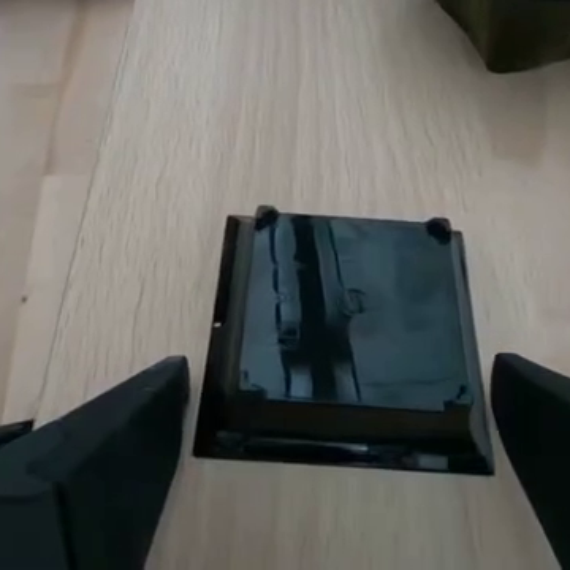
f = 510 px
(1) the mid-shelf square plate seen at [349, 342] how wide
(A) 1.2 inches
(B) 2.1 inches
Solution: B
